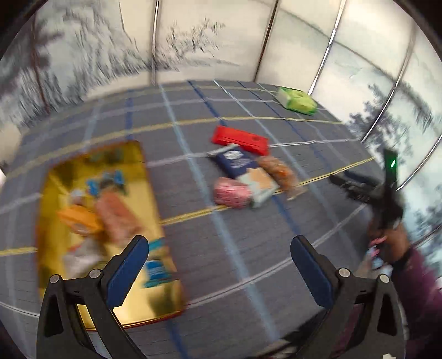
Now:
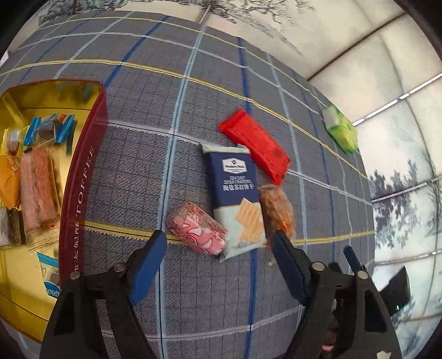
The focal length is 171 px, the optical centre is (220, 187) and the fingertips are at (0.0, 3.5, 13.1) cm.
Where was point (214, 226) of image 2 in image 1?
[240, 184]
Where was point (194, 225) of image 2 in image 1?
[229, 186]
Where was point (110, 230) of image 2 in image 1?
[181, 218]
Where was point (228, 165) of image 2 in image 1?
[228, 155]
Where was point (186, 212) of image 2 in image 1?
[220, 182]
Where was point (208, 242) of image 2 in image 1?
[242, 192]
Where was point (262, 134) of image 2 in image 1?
[239, 133]
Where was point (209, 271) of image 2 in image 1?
[254, 217]
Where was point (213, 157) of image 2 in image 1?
[219, 156]
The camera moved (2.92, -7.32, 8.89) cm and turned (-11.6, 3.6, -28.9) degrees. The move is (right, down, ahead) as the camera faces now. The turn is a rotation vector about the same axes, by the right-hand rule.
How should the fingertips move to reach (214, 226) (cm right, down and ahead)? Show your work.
Same point in image 1: (240, 184)
Lens distortion: small
With the camera's turn undone = (240, 184) rotated by (11.6, -3.6, 28.9) degrees = (237, 158)
Parallax in y = 158 - 226 = -68 px
Pixels from centre = 158 - 187 = -29 px
Depth = (focal length * move down - pixels from centre * move ahead) / parallax = (171 * (-7.32) - (-29) * 8.89) / (-68) = (-1251.72 - (-257.81)) / (-68) = -993.91 / (-68) = 14.6 cm
Right of the camera = (x - centre x) * depth / focal length = (214 - 220) * 14.6 / 171 = -0.5 cm
Down from the camera = (y - centre y) * depth / focal length = (226 - 187) * 14.6 / 171 = 3.3 cm
Offset = (right, down, depth) - fingertips = (-0.5, 3.3, 14.6) - (0.0, 3.5, 13.1) = (-0.5, -0.2, 1.5) cm
Between the fingers? no
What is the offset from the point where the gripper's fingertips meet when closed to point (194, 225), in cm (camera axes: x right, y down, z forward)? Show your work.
Same point in image 1: (229, 186)
Lens distortion: small
With the camera's turn undone = (229, 186) rotated by (11.6, -3.6, 28.9) degrees = (227, 154)
Parallax in y = 154 - 225 = -71 px
Pixels from centre = 154 - 187 = -33 px
Depth = (focal length * move down - pixels from centre * move ahead) / parallax = (171 * (-7.32) - (-33) * 8.89) / (-71) = (-1251.72 - (-293.37)) / (-71) = -958.35 / (-71) = 13.5 cm
Right of the camera = (x - centre x) * depth / focal length = (194 - 220) * 13.5 / 171 = -2.1 cm
Down from the camera = (y - centre y) * depth / focal length = (225 - 187) * 13.5 / 171 = 3.0 cm
Offset = (right, down, depth) - fingertips = (-2.1, 3.0, 13.5) - (0.0, 3.5, 13.1) = (-2.1, -0.5, 0.4) cm
Between the fingers? maybe
